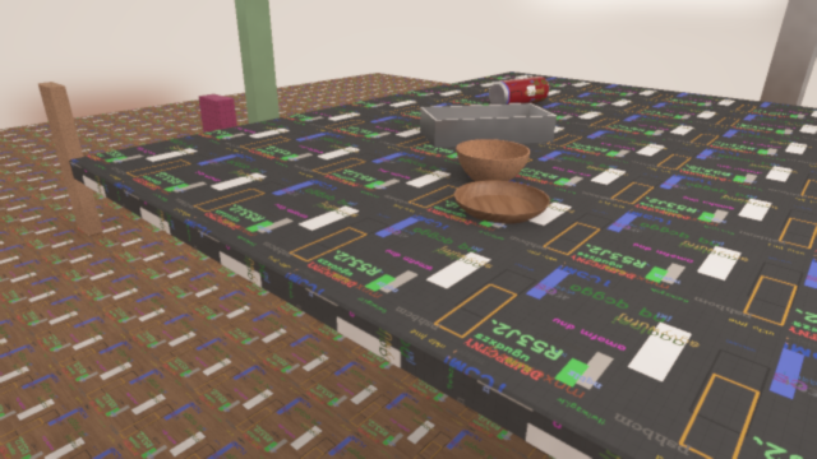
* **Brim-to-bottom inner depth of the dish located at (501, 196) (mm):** 14 mm
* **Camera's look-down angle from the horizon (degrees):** 25 degrees
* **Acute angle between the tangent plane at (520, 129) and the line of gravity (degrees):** 0 degrees
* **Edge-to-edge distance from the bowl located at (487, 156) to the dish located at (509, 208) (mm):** 12 mm
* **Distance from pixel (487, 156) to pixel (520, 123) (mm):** 150 mm
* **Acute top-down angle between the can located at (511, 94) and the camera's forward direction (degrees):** 53 degrees
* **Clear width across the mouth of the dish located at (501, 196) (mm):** 100 mm
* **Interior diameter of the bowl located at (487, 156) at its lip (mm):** 88 mm
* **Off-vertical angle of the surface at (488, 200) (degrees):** 89 degrees
